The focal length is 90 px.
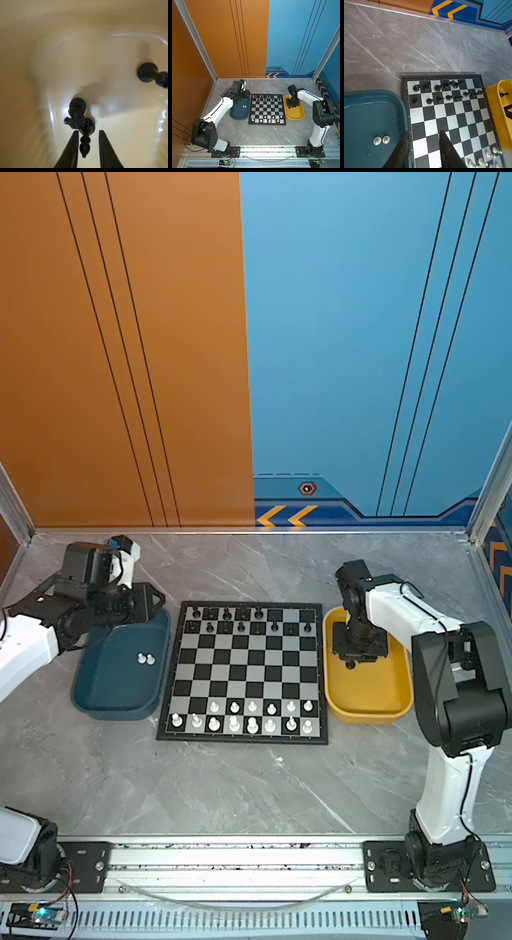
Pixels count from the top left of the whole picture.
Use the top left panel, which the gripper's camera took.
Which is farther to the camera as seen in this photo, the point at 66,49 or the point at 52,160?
the point at 52,160

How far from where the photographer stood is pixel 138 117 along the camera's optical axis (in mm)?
108

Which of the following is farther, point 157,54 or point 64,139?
point 64,139

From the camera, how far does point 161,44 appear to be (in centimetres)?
7.9

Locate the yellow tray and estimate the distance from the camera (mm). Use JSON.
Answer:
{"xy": [0, 58], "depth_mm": 57}

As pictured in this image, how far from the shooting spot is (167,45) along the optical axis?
0.079 meters

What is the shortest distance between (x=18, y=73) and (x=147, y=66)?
0.108m

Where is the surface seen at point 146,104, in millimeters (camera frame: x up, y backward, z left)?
(-22, -102, -70)

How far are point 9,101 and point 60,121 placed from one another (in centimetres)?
5.9

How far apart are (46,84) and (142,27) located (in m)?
0.099

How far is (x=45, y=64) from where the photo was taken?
9.1 cm

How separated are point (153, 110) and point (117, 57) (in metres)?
0.072

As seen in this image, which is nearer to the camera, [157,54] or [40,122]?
[157,54]

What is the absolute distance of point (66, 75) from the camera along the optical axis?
0.312 ft

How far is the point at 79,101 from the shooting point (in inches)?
3.92

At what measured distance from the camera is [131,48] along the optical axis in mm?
83

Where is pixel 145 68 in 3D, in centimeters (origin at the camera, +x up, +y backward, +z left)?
(1.3, -8.3, -5.6)

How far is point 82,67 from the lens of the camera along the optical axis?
91 mm
